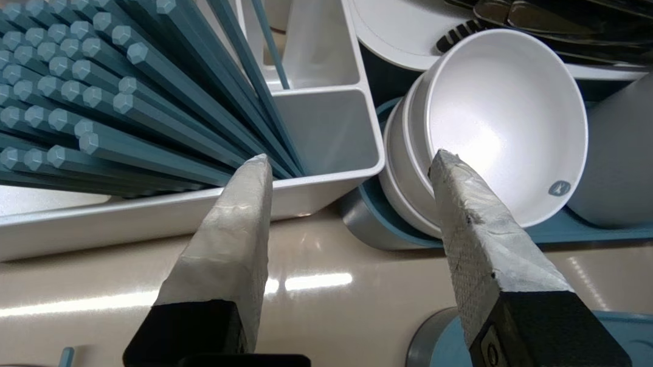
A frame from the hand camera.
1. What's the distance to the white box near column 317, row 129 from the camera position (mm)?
260
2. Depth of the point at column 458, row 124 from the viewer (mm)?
262
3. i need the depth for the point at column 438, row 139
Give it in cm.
25.6
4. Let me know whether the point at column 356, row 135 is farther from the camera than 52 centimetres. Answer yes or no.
No.
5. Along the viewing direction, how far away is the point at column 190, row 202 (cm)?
19.3
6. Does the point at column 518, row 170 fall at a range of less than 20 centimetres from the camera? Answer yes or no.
No.
